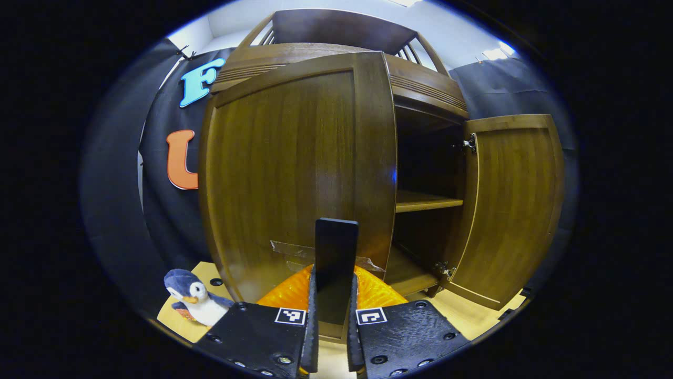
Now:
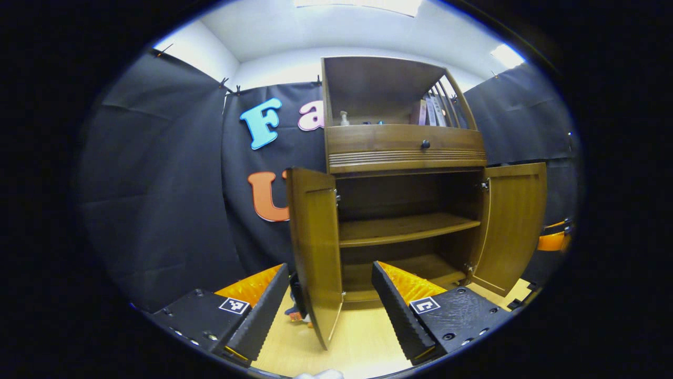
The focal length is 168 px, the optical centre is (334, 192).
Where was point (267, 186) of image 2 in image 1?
[184, 146]
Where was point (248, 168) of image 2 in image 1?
[171, 127]
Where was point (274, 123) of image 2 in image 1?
[210, 79]
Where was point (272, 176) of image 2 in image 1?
[191, 134]
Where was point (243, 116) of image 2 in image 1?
[184, 76]
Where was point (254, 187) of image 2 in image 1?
[170, 148]
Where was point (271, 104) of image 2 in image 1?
[214, 63]
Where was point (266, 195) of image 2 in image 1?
[181, 157]
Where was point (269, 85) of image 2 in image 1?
[222, 49]
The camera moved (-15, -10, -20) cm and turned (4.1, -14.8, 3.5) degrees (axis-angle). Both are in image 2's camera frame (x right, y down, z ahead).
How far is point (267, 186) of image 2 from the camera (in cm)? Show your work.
Match in image 1: (184, 146)
Lens distortion: too large to triangulate
Estimated depth ≈ 81.9 cm
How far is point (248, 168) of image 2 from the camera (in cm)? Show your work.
Match in image 1: (171, 127)
Lens distortion: too large to triangulate
Estimated depth ≈ 80.6 cm
